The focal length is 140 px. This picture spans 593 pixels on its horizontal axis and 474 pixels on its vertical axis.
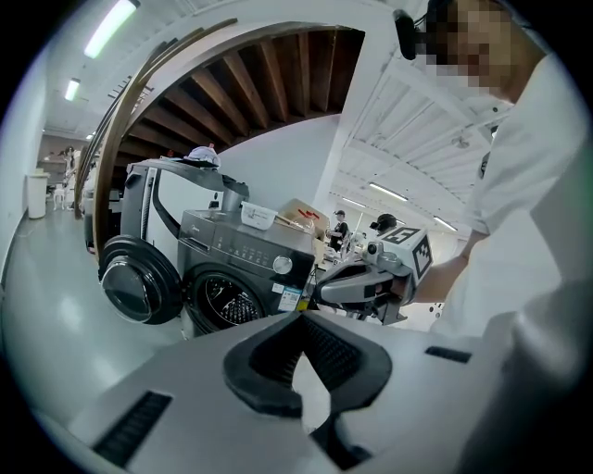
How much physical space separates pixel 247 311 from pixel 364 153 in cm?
282.4

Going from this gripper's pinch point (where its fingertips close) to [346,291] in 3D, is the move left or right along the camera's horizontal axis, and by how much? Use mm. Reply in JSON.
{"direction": "right", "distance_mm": 58}

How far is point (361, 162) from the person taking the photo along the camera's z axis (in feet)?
8.167

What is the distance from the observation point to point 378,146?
1937mm

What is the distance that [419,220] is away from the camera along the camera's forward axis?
11.426 ft

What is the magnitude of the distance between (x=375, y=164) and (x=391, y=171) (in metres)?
0.351

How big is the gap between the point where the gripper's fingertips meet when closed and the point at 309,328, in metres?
0.021

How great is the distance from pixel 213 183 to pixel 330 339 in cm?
103.1

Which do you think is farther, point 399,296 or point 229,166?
point 229,166

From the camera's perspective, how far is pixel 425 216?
3.230 m

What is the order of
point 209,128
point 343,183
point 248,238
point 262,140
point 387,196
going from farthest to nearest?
point 343,183
point 387,196
point 262,140
point 209,128
point 248,238

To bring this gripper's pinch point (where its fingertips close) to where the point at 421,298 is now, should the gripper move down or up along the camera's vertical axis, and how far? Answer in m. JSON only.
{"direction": "down", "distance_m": 0.059}

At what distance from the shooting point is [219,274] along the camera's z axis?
51.9 centimetres

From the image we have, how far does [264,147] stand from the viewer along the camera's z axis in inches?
65.34

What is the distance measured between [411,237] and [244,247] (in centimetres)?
47.2

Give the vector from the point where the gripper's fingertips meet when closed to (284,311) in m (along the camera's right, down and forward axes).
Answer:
(-0.057, 0.230, 0.402)

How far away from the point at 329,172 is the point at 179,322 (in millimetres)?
2422

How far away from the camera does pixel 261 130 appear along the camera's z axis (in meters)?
1.562

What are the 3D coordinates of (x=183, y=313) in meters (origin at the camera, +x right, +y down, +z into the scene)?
(-0.630, 0.412, 0.595)

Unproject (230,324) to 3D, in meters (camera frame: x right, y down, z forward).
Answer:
(-0.375, 0.476, 0.665)

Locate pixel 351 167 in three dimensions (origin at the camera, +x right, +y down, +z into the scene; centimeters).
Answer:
(124.6, -167.3, 289.4)

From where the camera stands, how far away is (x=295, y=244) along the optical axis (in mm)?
530

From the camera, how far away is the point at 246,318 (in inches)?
31.60

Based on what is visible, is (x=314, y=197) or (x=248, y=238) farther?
(x=314, y=197)

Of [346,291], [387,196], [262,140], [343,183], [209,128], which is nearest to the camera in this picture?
[346,291]

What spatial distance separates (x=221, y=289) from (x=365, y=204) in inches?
176.76
